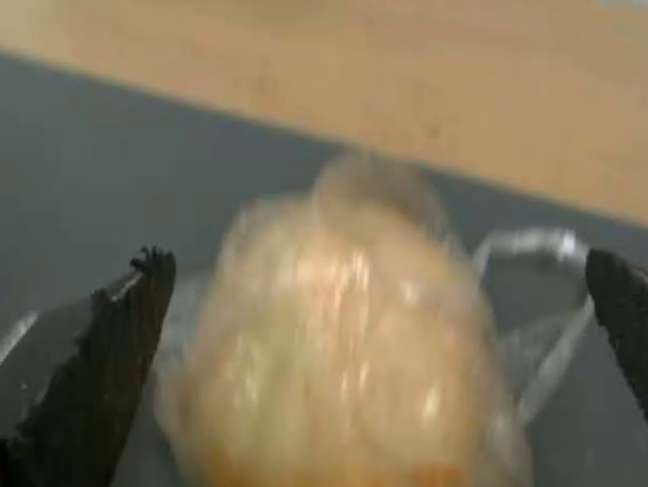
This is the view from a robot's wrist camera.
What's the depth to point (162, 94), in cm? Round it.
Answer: Depth: 28 cm.
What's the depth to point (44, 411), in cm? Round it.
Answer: Approximately 8 cm.
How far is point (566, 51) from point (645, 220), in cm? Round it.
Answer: 14 cm
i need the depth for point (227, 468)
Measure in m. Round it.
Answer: About 0.12 m from the camera.
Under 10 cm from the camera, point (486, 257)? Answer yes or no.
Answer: No.
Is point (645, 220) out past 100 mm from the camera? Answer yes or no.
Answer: Yes.
